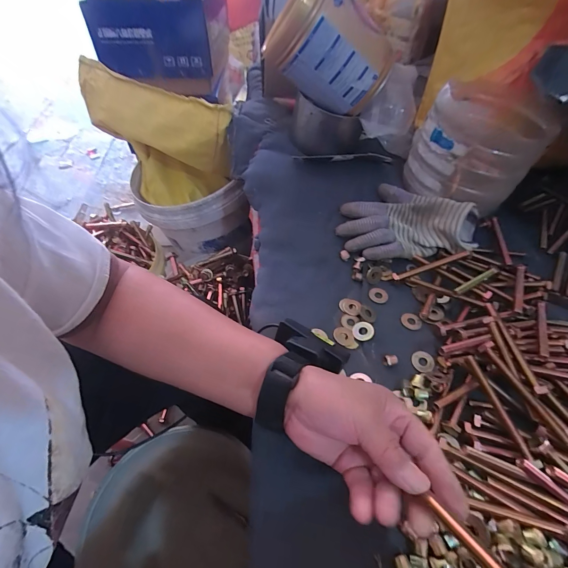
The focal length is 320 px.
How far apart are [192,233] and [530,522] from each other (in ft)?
2.249

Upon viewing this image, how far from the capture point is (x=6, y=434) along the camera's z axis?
0.741 feet

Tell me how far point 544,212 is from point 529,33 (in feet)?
0.923

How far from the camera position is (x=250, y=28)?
3.709 feet

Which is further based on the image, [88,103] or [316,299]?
[88,103]

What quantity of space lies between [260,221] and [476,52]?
469 mm

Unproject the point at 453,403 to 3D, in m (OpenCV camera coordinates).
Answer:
(0.169, 0.119, 0.321)

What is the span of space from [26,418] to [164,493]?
0.520 m

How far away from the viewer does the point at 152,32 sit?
793 millimetres

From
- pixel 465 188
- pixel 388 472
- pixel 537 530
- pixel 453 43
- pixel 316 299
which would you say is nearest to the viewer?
pixel 388 472

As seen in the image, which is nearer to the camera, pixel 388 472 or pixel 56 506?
pixel 388 472

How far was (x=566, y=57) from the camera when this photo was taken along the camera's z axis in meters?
0.502

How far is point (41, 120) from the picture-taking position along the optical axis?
152.9cm

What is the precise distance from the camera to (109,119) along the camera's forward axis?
0.678 metres

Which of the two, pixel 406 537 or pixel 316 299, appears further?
pixel 316 299

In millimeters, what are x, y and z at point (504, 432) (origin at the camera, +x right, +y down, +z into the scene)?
(217, 147, 316)

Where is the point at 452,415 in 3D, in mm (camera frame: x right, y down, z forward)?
(167, 131, 317)

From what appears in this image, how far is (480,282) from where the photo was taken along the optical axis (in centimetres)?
42.0

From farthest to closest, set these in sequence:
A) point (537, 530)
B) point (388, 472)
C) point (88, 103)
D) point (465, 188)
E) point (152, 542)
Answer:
1. point (88, 103)
2. point (152, 542)
3. point (465, 188)
4. point (537, 530)
5. point (388, 472)

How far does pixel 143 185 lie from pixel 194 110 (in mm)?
234

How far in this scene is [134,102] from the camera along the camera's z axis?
640mm

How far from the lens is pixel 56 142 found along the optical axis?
1429 millimetres

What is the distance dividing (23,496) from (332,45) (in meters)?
0.585
